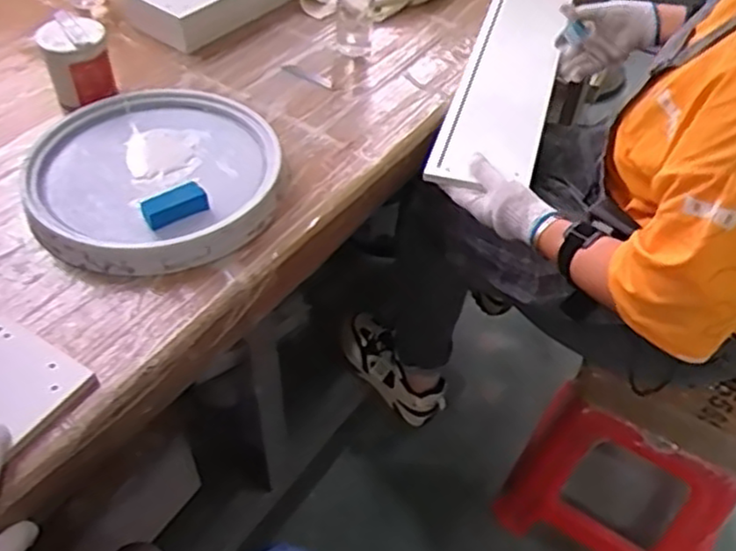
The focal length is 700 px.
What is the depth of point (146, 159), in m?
0.823
